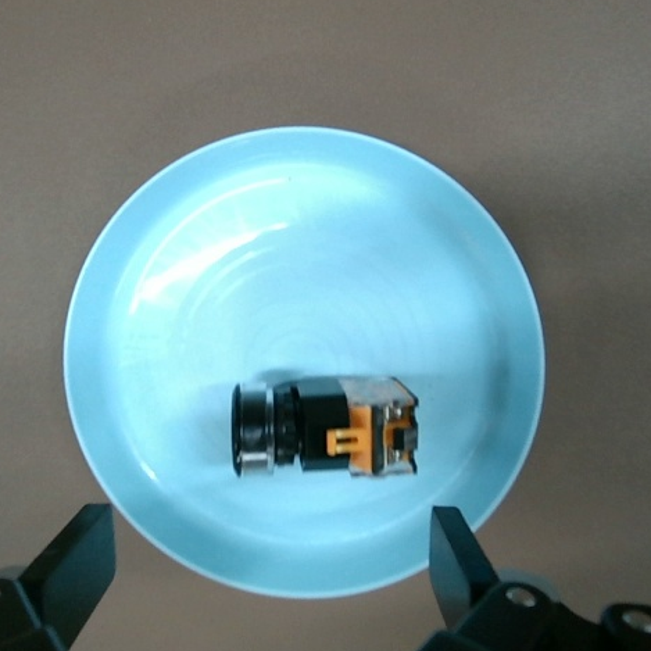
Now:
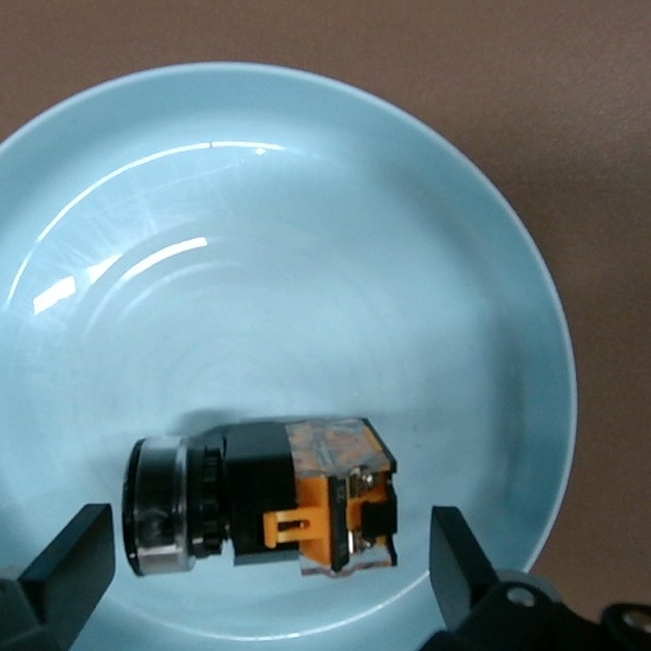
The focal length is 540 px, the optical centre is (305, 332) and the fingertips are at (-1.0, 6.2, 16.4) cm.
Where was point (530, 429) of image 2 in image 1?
[512, 391]
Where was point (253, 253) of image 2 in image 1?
[317, 256]
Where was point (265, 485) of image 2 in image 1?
[328, 412]
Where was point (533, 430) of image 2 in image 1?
[514, 392]
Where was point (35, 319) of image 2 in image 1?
[156, 300]
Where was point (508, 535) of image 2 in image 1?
[495, 465]
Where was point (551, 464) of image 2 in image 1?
[526, 417]
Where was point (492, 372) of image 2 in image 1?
[487, 350]
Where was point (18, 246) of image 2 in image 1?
[148, 248]
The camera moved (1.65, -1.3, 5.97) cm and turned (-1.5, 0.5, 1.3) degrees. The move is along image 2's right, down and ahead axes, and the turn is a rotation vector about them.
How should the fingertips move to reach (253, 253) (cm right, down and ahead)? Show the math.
Same point in image 1: (317, 256)
Lens distortion: small
Corrected for the turn = (317, 256) rotated by (1.5, -0.5, -1.3) degrees = (310, 241)
Shift in x = 310 - 253 = 57 px
Pixels from centre = 310 - 305 = 5 px
Depth = (focal length * move right - pixels from centre * move ahead) / shift = (540 * 1.65 - 5 * 5.97) / 57 = (891 - 29.85) / 57 = 861.15 / 57 = 15.1 cm
Right of the camera = (x - centre x) * depth / focal length = (253 - 305) * 15.1 / 540 = -1.5 cm
Down from the camera = (y - centre y) * depth / focal length = (253 - 332) * 15.1 / 540 = -2.2 cm
From the fingertips = (right, down, depth) - fingertips = (-1.5, -2.2, 15.1) - (-1.0, 6.2, 16.4) = (-0.5, -8.4, -1.3) cm
Is that point where the fingertips would close? no
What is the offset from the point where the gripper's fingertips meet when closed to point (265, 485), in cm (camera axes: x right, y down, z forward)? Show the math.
Same point in image 1: (328, 412)
Lens distortion: small
Corrected for the turn = (328, 412) rotated by (1.5, -0.5, -1.3) degrees = (325, 397)
Shift in y = 397 - 485 = -88 px
Pixels from centre = 397 - 332 = 65 px
Depth = (focal length * move down - pixels from centre * move ahead) / shift = (540 * (-1.3) - 65 * 5.97) / (-88) = (-702 - 388.05) / (-88) = -1090.05 / (-88) = 12.4 cm
Right of the camera = (x - centre x) * depth / focal length = (265 - 305) * 12.4 / 540 = -0.9 cm
Down from the camera = (y - centre y) * depth / focal length = (485 - 332) * 12.4 / 540 = 3.5 cm
From the fingertips = (right, down, depth) - fingertips = (-0.9, 3.5, 12.4) - (-1.0, 6.2, 16.4) = (0.1, -2.7, -4.0) cm
Is that point where the fingertips would close? no
